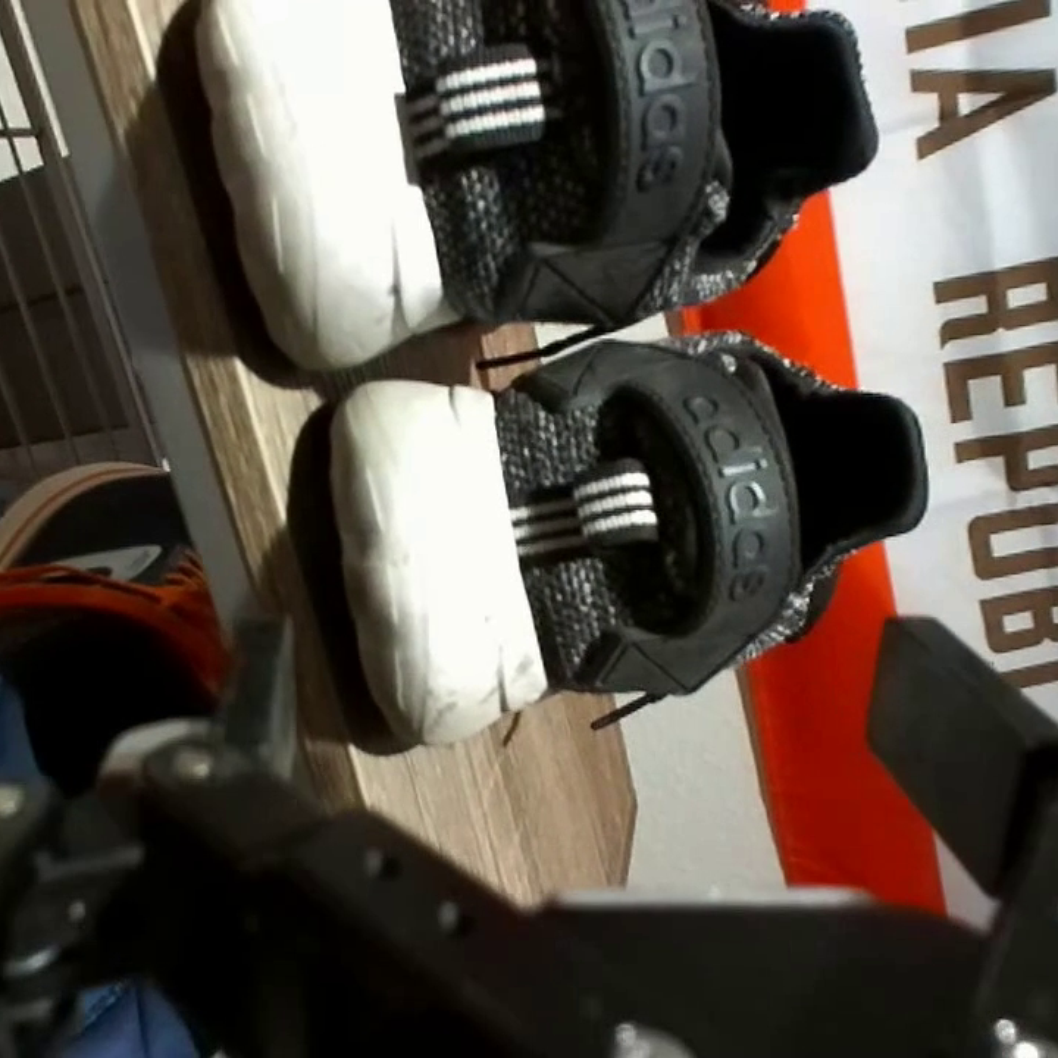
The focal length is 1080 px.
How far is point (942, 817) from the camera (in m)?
0.140
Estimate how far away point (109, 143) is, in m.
0.213
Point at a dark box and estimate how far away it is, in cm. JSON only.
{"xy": [69, 398], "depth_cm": 85.6}
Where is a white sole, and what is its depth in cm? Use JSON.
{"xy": [416, 475], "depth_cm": 21.4}
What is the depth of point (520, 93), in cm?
18.1
